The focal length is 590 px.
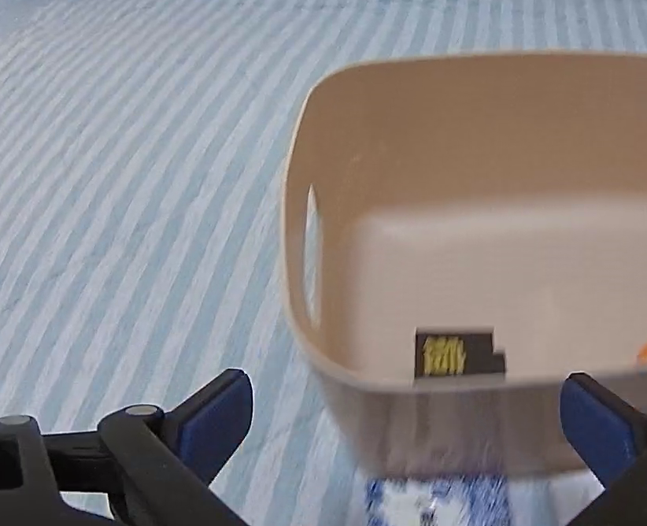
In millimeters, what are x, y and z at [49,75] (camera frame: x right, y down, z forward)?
(-289, -187, 542)

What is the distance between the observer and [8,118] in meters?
0.497

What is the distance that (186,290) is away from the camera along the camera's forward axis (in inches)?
13.70

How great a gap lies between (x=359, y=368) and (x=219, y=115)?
0.825ft

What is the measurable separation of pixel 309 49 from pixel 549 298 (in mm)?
331

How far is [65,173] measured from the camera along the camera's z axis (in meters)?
0.429

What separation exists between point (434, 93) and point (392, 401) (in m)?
0.194

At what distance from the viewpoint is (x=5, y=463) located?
0.087 meters

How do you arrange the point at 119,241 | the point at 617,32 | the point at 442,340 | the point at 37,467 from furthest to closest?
the point at 617,32, the point at 119,241, the point at 442,340, the point at 37,467

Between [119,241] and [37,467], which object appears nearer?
[37,467]

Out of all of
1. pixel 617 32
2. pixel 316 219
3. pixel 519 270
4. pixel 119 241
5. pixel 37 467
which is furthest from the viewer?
pixel 617 32

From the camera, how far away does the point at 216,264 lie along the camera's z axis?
0.359 m

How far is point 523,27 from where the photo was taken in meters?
0.539

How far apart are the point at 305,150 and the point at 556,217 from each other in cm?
18.2

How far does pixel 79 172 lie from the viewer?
16.85 inches

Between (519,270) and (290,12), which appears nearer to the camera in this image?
(519,270)

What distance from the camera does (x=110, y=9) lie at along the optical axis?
63.9cm

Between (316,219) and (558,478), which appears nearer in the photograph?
(558,478)

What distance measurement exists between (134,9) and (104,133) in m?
0.258

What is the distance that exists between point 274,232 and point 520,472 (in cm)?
20.9

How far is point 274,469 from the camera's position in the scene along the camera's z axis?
0.272 meters

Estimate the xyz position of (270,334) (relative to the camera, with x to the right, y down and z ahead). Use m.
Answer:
(-0.030, 0.039, 0.323)

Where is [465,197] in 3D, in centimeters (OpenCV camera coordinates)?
(8.9, -4.2, 36.3)
